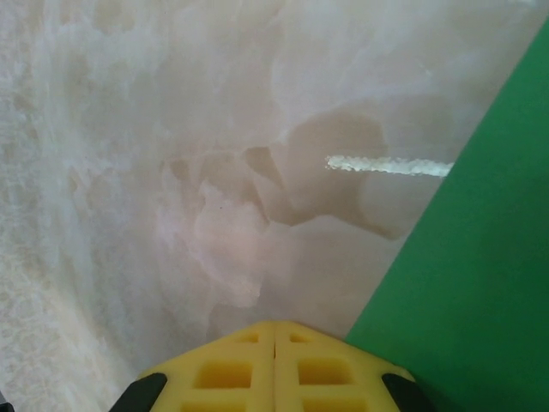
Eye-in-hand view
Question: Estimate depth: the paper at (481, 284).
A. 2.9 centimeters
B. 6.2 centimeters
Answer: B

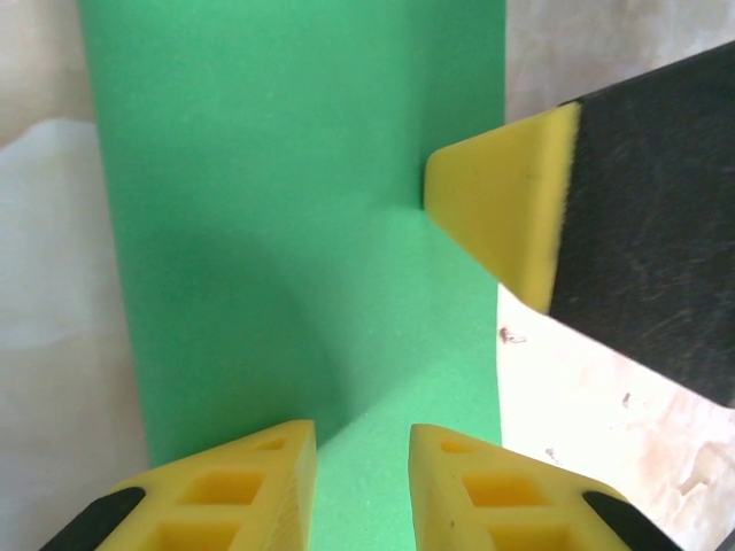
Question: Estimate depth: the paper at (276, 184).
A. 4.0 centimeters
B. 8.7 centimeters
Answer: B

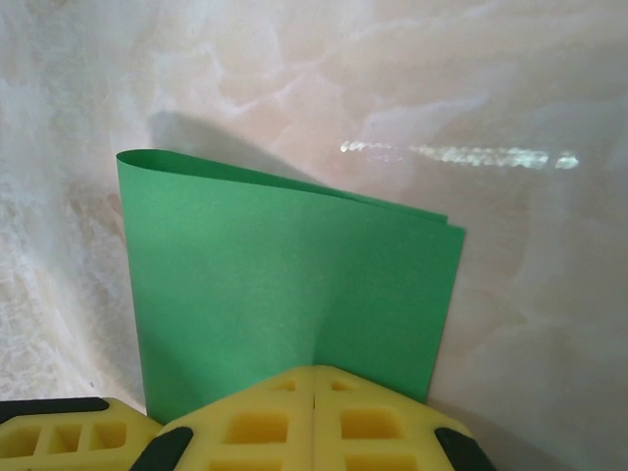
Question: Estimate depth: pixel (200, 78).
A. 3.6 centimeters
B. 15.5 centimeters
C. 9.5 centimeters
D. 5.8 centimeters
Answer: C

